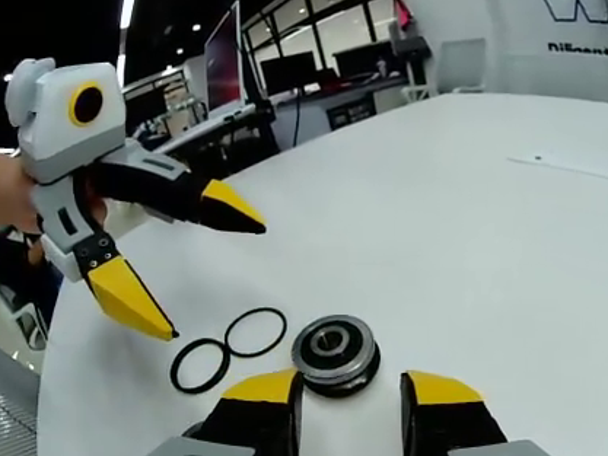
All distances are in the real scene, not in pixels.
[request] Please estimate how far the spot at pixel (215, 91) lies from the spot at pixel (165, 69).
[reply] 487.3 cm.
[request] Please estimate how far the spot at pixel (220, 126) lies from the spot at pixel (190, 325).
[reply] 47.6 cm.
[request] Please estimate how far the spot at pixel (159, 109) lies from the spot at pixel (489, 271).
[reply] 386.3 cm.
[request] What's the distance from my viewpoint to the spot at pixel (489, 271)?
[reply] 17.4 cm.
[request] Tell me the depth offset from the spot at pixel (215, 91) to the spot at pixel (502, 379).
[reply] -64.7 cm.
